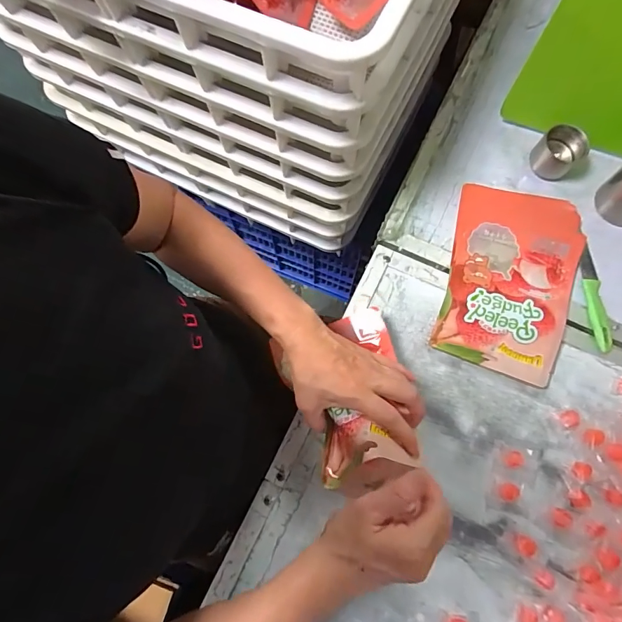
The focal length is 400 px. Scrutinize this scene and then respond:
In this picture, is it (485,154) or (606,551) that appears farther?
(485,154)

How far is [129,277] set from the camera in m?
0.290

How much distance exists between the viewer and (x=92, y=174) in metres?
0.337

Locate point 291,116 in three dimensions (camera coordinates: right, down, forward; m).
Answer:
(-0.024, -0.240, 0.495)

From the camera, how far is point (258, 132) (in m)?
0.559

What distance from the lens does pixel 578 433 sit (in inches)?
20.10

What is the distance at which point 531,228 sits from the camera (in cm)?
58.0

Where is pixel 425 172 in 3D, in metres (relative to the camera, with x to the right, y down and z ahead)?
(0.175, -0.211, 0.610)

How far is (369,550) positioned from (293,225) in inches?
22.70

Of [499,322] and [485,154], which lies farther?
[485,154]

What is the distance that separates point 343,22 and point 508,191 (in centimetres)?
34.6

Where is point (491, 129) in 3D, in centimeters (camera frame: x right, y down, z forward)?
(28.6, -28.8, 63.4)

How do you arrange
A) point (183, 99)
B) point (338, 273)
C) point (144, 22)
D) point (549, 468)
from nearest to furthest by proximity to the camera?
1. point (144, 22)
2. point (549, 468)
3. point (183, 99)
4. point (338, 273)

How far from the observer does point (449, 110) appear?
25.75 inches

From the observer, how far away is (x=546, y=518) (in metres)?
0.480

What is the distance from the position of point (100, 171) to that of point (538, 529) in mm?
606

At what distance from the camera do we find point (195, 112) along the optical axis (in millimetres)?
571

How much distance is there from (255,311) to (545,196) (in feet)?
1.564

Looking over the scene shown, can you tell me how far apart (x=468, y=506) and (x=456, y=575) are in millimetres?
77

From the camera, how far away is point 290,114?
0.495 m

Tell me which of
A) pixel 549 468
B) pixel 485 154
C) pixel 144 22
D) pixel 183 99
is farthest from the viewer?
pixel 485 154

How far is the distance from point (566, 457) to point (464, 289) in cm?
24.2

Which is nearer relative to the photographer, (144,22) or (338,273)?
(144,22)
